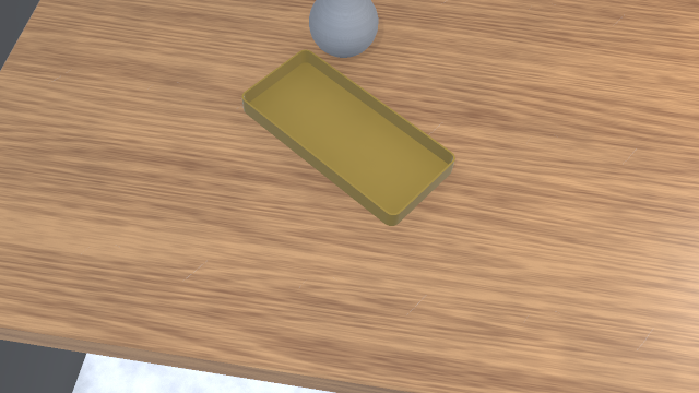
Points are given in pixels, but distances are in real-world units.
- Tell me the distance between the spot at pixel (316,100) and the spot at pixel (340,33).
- Roughly 0.059 m
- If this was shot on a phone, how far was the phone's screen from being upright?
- Roughly 57°
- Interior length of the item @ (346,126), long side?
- Roughly 0.165 m
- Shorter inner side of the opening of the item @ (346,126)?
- Roughly 0.075 m
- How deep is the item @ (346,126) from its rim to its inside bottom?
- Roughly 0.014 m
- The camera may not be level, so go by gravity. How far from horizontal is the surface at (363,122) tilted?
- Roughly 0°
